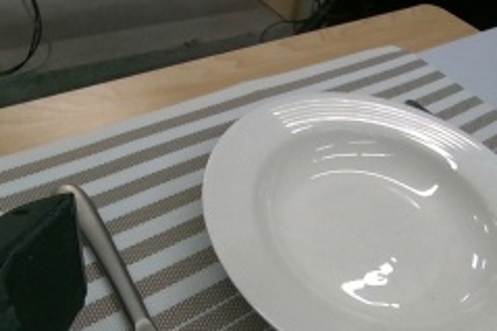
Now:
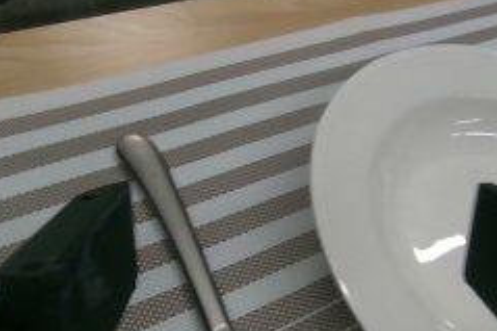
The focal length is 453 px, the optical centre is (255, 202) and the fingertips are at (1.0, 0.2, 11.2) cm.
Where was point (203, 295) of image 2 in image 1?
[128, 300]
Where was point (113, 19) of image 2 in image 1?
[48, 101]
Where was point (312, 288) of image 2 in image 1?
[217, 286]
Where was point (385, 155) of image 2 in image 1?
[264, 179]
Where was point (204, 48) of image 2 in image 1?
[125, 116]
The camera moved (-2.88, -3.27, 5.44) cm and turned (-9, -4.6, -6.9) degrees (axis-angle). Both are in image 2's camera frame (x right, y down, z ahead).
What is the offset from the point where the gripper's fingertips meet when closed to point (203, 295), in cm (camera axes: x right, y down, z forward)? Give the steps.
Same point in image 1: (128, 300)
Lens distortion: small
With the camera's turn undone = (128, 300) rotated by (9, 4.6, 6.9) degrees = (162, 213)
Disparity in y = 213 - 295 = -82 px
Pixels from centre = 213 - 202 = 11 px
Depth = (focal length * move down - pixels from centre * move ahead) / disparity = (453 * (-3.27) - 11 * 5.44) / (-82) = (-1481.31 - 59.84) / (-82) = -1541.15 / (-82) = 18.8 cm
Right of the camera = (x - centre x) * depth / focal length = (203 - 255) * 18.8 / 453 = -2.2 cm
Down from the camera = (y - centre y) * depth / focal length = (295 - 202) * 18.8 / 453 = 3.9 cm
From the fingertips = (right, down, depth) - fingertips = (-2.2, 3.9, 18.8) - (1.0, 0.2, 11.2) = (-3.2, 3.7, 7.6) cm
Between the fingers? no
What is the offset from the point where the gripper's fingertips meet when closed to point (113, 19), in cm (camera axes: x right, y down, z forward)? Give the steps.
Same point in image 1: (48, 101)
Lens distortion: small, but there's too little parallax to triangulate reliably
Depth by eye ≈ 29.7 cm
Right of the camera = (x - centre x) * depth / focal length = (113 - 255) * 29.7 / 453 = -9.3 cm
Down from the camera = (y - centre y) * depth / focal length = (19 - 202) * 29.7 / 453 = -12.0 cm
From the fingertips = (right, down, depth) - fingertips = (-9.3, -12.0, 29.7) - (1.0, 0.2, 11.2) = (-10.3, -12.2, 18.5) cm
Between the fingers? no
